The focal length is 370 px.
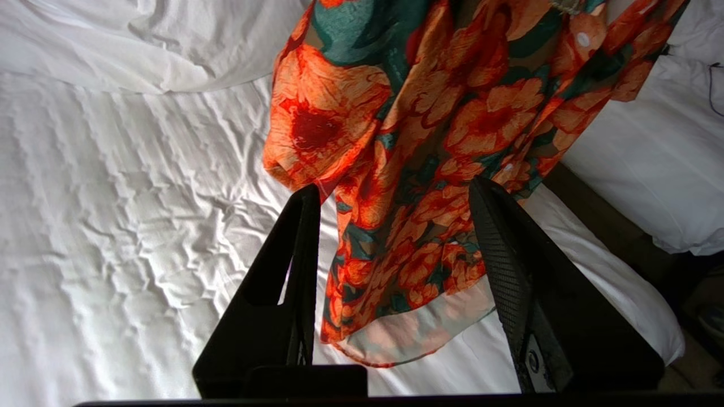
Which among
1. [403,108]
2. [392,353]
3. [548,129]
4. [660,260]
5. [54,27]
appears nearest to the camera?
[403,108]

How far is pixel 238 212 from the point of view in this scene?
2.382 feet

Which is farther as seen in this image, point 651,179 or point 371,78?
point 651,179

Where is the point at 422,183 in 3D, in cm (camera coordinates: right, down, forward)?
(6.5, -2.5, 38.6)

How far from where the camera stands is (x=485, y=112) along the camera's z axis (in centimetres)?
32.3

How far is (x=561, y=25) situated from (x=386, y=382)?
1.744ft

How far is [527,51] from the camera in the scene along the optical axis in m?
0.273

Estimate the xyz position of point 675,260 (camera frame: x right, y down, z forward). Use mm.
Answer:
(1198, 201, 1370)

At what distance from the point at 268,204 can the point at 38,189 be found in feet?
1.437

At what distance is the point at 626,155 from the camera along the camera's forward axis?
1127mm

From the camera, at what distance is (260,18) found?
2.815 feet

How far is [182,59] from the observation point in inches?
31.95

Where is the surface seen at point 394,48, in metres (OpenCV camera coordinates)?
(0.018, -0.084, 0.194)

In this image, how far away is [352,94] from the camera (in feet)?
0.676

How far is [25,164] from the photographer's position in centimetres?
72.3

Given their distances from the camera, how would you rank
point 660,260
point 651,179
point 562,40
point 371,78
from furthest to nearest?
point 660,260 > point 651,179 > point 562,40 > point 371,78

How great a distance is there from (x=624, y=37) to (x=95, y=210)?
846 millimetres

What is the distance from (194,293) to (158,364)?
121 millimetres

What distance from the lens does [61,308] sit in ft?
1.932

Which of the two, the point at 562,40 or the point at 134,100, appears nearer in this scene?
the point at 562,40

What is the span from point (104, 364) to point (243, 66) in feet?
2.231

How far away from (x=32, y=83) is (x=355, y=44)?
1.017m

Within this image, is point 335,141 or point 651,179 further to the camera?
point 651,179
